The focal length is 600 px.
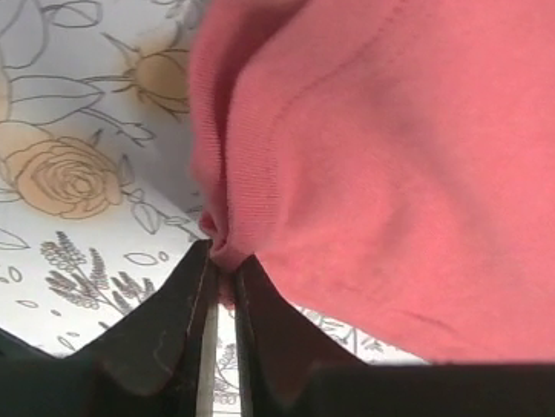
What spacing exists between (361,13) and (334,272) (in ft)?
0.257

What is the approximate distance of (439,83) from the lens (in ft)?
0.415

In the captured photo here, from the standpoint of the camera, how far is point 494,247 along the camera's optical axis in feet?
0.548

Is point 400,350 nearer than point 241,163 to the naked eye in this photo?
No

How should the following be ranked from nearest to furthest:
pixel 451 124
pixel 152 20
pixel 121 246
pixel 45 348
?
pixel 152 20, pixel 451 124, pixel 121 246, pixel 45 348

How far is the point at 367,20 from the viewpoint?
11.4cm

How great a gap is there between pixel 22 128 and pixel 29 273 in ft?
0.175

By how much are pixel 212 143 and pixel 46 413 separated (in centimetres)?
9.8

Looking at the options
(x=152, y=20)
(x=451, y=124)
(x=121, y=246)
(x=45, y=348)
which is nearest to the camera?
(x=152, y=20)

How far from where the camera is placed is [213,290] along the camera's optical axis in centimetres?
13.2

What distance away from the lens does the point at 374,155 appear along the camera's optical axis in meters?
0.140

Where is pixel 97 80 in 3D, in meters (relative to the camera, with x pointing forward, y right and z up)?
(0.123, -0.038, 0.027)

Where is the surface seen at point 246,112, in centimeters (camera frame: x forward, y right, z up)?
(12.4, -0.7, 2.0)

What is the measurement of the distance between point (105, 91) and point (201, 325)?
0.054 metres

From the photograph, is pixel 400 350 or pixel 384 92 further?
pixel 400 350

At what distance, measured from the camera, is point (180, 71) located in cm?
12.3

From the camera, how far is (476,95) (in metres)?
0.130

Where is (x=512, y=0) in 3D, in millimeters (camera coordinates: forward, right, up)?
(116, 45, 39)

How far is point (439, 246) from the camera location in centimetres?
16.4

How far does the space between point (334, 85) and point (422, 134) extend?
0.025 meters

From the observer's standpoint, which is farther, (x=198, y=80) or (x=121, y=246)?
(x=121, y=246)

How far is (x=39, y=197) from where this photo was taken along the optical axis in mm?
145

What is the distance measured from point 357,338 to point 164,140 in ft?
0.332
